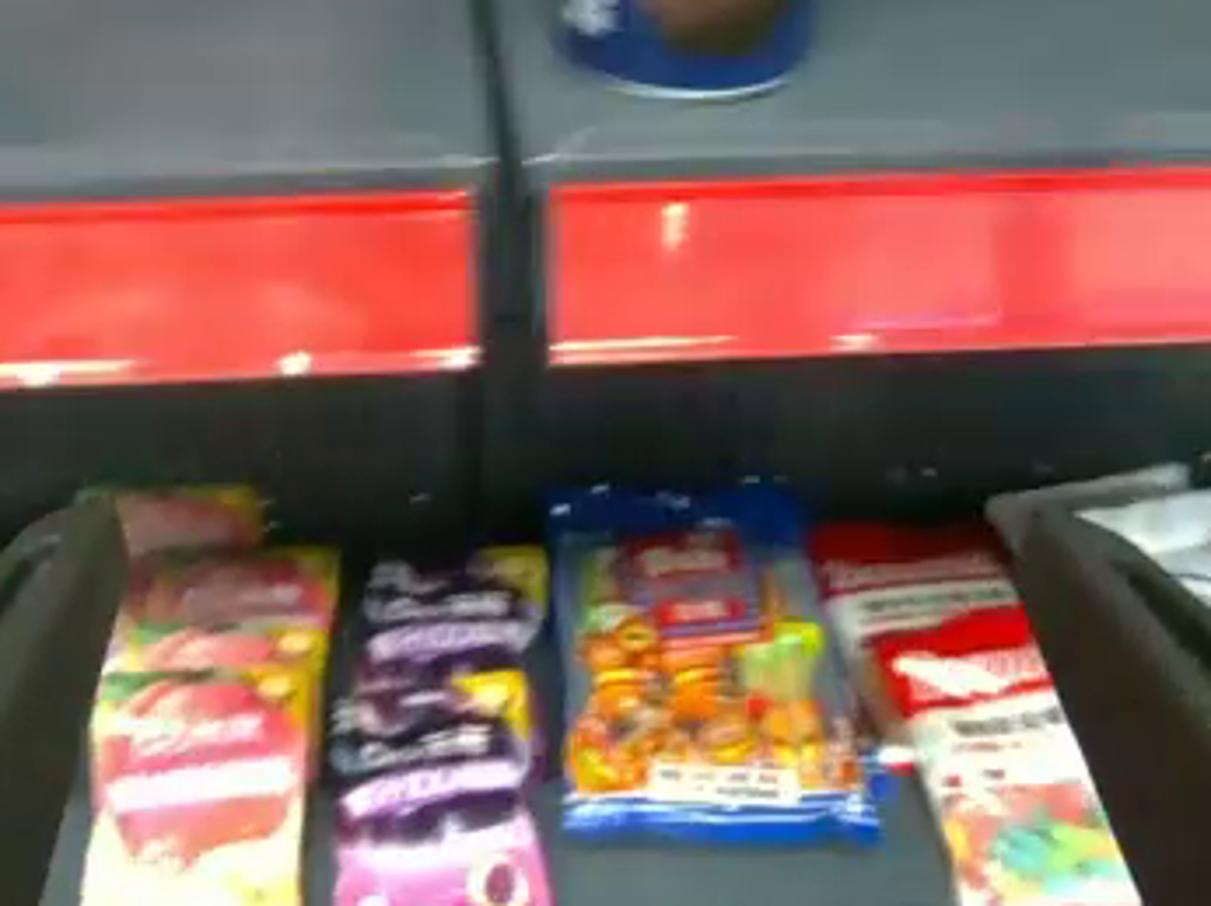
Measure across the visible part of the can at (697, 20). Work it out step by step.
Actual size ~ 6.0 cm
Endpoints: (561, 20), (806, 20)
Apparent size = 806 - 561 = 245 px
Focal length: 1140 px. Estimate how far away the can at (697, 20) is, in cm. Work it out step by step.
Distance = focal length * actual size / apparent size = 1140 * 6.0 / 245 = 27.9 cm
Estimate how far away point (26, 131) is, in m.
0.267
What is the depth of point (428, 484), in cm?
71.6
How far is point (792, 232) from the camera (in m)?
0.256
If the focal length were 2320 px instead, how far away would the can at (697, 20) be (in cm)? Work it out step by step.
Distance = focal length * actual size / apparent size = 2320 * 6.0 / 245 = 56.8 cm
